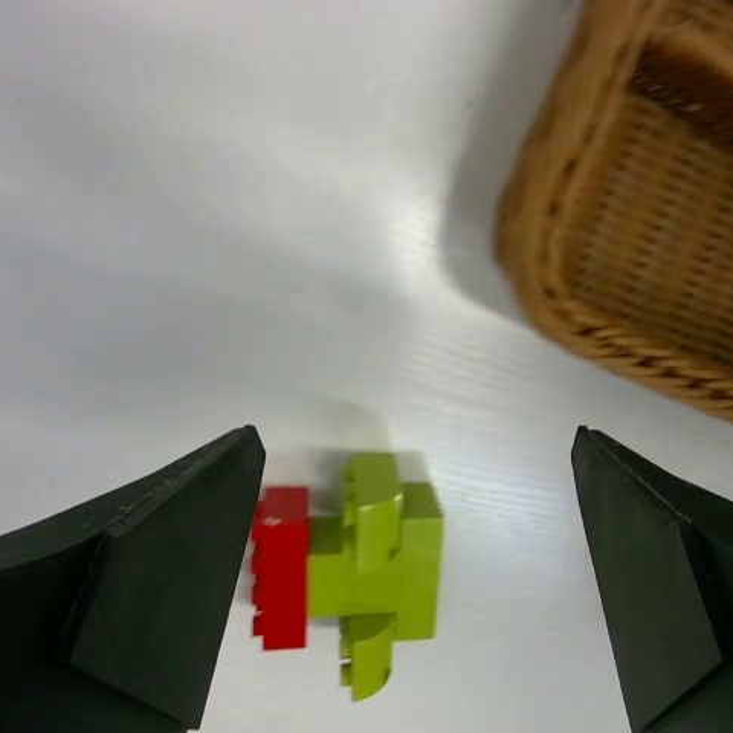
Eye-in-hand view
Input: From the camera's view, which way, right or left, would the gripper need to slide to meet the red lego seen at (x=278, y=564)?
1: left
2: right
Output: 1
Input: If a right-to-left scan line sweeps across the photo, does it pass the gripper before or after the red lego seen at (x=278, y=564)?
1: after
2: before
Output: 2
